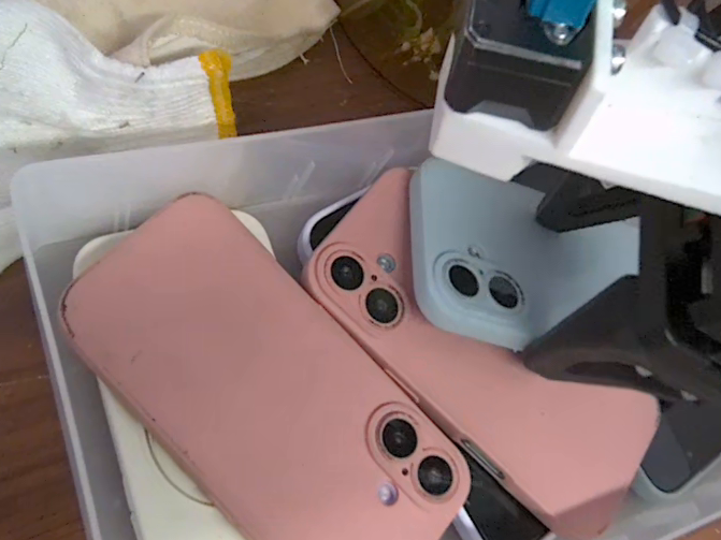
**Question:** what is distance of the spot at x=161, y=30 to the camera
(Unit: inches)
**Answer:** The spot at x=161, y=30 sits about 11.4 in away.

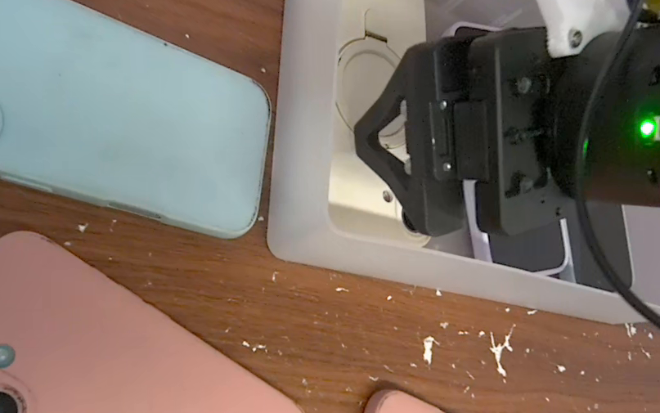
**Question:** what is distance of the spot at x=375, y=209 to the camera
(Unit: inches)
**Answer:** The spot at x=375, y=209 sits about 11.8 in away.

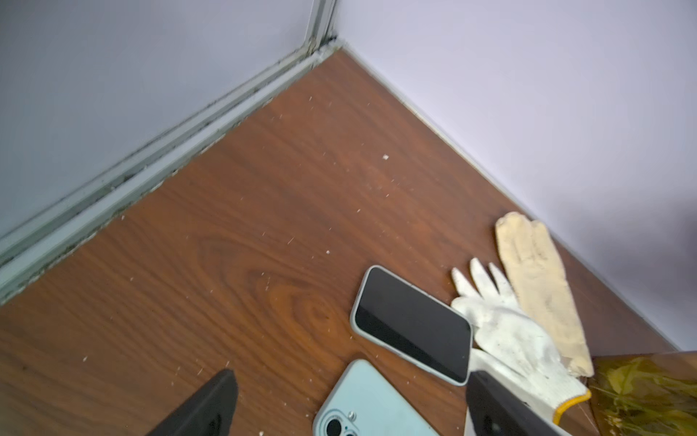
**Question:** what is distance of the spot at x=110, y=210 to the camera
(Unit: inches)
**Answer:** The spot at x=110, y=210 sits about 8.7 in away.

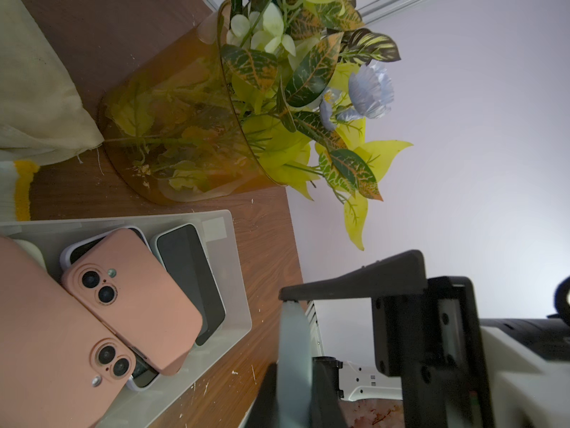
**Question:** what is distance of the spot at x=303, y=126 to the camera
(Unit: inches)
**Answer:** The spot at x=303, y=126 sits about 8.6 in away.

